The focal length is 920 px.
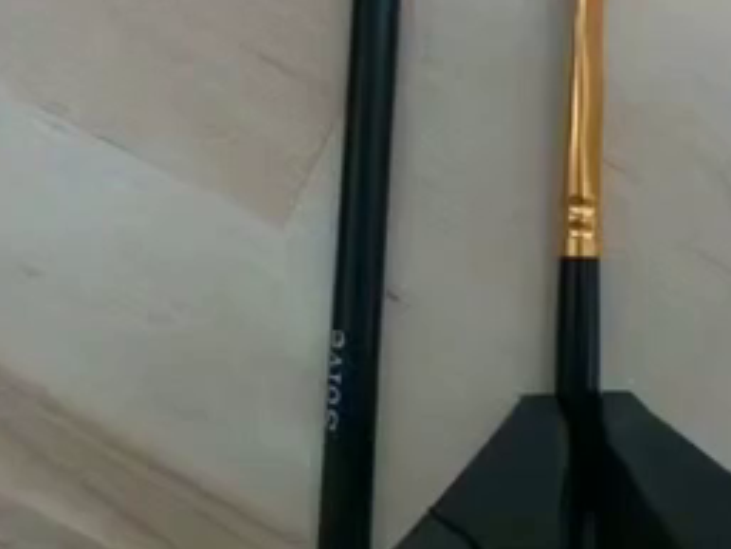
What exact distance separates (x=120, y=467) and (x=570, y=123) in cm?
6.5

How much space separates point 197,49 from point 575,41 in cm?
4.2

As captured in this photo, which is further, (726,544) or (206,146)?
(206,146)

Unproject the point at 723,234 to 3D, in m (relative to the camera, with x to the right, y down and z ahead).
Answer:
(0.041, -0.005, 0.102)

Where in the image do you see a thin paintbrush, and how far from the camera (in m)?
[584, 126], 0.103 m

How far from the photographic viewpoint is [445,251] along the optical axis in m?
0.106

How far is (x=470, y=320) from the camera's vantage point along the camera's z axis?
0.106 m

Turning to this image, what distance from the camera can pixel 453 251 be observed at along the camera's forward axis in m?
0.106

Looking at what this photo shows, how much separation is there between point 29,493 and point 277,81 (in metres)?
0.056

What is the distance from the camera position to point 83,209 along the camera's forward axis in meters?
0.111

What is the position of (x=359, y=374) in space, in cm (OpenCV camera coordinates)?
(0.0, 1.1, 10.7)

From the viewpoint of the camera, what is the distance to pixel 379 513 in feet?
0.357

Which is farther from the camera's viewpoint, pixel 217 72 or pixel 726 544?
pixel 217 72

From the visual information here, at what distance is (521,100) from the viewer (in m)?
0.104

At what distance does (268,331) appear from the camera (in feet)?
0.358

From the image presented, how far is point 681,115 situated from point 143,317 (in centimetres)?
6.5

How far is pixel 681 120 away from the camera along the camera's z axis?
10.2 cm
